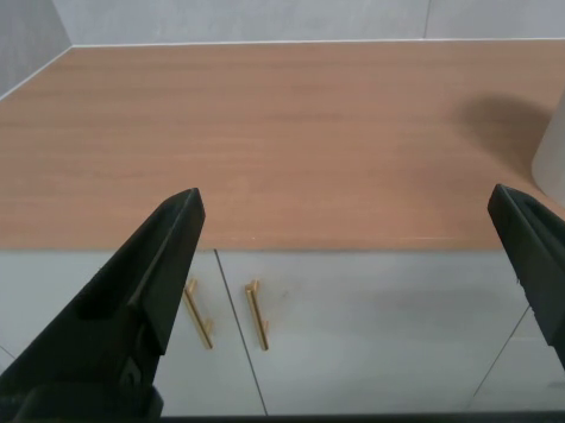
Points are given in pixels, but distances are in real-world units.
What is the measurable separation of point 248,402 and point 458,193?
2.135ft

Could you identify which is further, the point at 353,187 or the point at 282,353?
the point at 282,353

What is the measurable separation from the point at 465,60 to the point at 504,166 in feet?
1.255

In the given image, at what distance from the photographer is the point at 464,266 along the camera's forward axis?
44.1 centimetres

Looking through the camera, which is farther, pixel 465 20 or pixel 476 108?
pixel 465 20

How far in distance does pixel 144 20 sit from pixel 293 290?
721 mm

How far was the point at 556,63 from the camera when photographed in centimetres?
73.6

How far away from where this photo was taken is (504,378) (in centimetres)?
69.9

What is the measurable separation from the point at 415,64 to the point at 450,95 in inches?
5.79

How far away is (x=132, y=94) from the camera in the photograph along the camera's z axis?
72.3 centimetres

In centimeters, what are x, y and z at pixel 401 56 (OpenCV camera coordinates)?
(25.4, -33.0, 80.2)

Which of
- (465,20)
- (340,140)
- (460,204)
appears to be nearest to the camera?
(460,204)

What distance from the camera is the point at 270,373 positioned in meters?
0.715

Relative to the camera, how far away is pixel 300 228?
0.436 m

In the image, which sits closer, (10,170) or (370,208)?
(370,208)

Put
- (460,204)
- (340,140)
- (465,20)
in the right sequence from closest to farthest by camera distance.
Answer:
(460,204) → (340,140) → (465,20)

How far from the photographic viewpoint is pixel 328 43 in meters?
0.871

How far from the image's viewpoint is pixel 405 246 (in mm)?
411

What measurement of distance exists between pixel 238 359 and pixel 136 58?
0.656 metres

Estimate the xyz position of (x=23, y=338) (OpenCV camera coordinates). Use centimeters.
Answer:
(-40.3, 19.9, 63.6)

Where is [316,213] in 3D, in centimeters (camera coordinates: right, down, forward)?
(4.1, 0.2, 45.2)

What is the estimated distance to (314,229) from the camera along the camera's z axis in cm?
43.3

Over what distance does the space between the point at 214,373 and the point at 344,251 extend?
43.6 centimetres
